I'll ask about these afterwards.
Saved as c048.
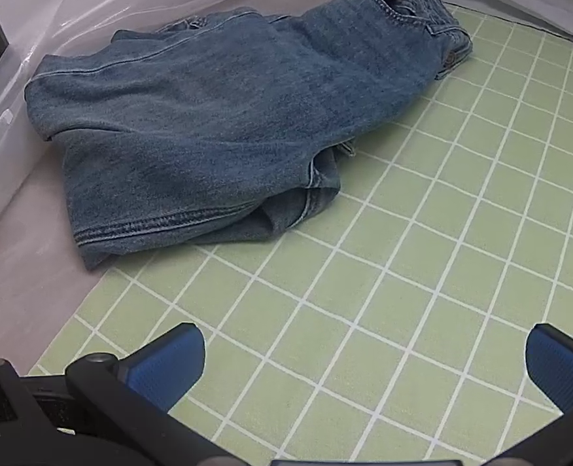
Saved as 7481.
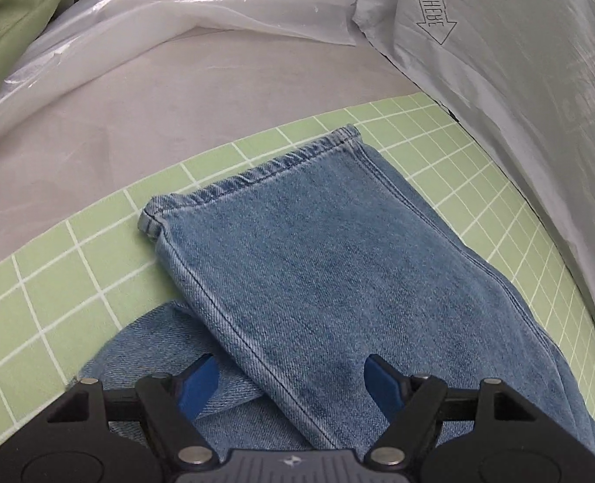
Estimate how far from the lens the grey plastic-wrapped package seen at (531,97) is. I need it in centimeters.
38.2 cm from the camera.
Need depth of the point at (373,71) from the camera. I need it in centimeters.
Roughly 37.9 cm from the viewpoint.
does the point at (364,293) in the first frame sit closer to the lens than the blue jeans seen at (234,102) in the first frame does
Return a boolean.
True
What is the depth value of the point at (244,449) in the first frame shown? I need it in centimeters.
The camera is 28.4 cm from the point at (244,449) in the first frame shown.
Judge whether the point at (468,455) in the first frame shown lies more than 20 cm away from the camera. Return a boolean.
True
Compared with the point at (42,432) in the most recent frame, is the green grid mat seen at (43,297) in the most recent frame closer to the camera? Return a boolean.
False
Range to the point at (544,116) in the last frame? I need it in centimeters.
I'd estimate 37.7 cm.
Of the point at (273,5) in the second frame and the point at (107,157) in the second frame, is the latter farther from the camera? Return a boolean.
False
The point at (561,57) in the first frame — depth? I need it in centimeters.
Close to 47.5 cm.
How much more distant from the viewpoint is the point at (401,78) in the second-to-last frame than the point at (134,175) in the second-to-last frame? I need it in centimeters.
Around 6.5 cm deeper.
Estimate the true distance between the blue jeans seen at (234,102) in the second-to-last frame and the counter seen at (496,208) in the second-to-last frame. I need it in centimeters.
The distance is about 24.3 cm.
